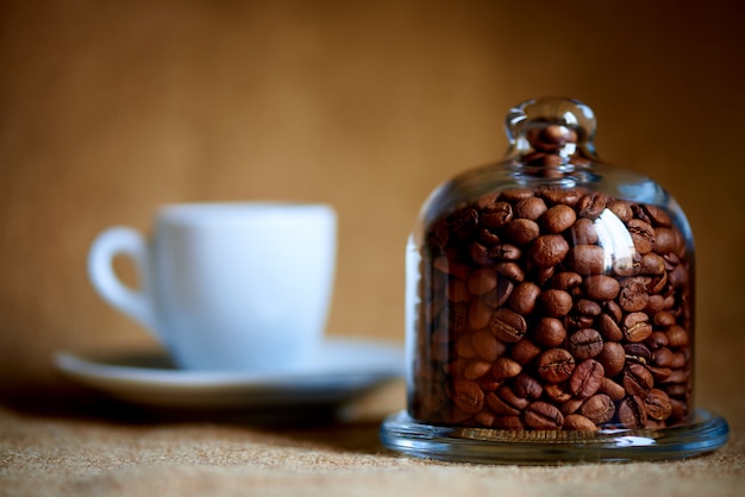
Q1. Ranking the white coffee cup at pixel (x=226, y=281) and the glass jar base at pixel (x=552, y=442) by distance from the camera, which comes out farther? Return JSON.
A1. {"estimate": "white coffee cup"}

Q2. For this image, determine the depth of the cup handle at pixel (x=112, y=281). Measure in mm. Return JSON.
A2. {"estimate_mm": 637}

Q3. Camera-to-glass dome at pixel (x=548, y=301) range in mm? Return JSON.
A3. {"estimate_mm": 476}

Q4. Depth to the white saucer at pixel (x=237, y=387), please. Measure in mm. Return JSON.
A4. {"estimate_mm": 564}

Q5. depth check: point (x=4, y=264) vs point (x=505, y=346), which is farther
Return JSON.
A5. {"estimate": "point (x=4, y=264)"}

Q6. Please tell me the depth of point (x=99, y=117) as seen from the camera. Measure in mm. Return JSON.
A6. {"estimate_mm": 735}

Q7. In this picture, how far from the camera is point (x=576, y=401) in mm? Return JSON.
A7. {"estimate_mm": 477}

